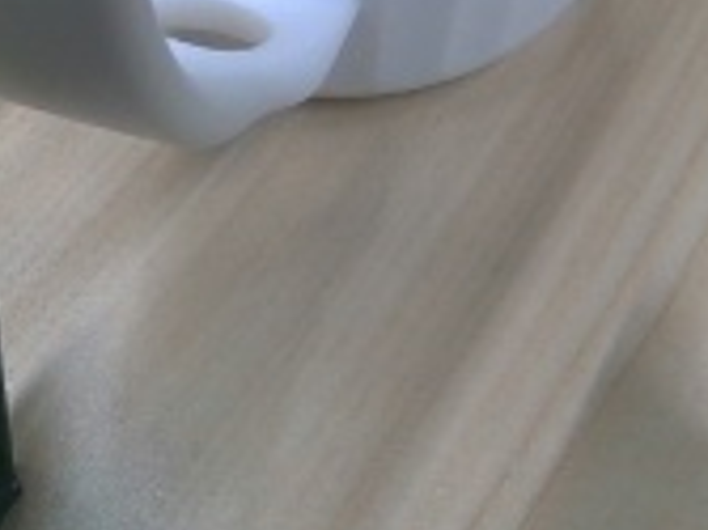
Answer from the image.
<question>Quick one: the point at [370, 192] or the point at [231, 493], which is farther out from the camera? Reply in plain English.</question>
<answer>The more distant is the point at [370, 192].</answer>
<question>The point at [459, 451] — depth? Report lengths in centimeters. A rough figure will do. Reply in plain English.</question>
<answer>Roughly 10 centimeters from the viewpoint.</answer>
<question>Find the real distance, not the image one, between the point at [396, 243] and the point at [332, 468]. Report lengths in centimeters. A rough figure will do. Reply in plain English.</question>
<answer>It comes to 3 centimeters.</answer>
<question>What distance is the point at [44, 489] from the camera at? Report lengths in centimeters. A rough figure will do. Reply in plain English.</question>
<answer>I'd say 10 centimeters.</answer>
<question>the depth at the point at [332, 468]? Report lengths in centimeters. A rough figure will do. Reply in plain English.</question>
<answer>It's 10 centimeters away.</answer>
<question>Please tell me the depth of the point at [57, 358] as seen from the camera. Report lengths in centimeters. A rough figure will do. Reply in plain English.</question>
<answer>I'd say 10 centimeters.</answer>
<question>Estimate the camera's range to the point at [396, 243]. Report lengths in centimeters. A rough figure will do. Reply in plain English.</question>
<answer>About 11 centimeters.</answer>
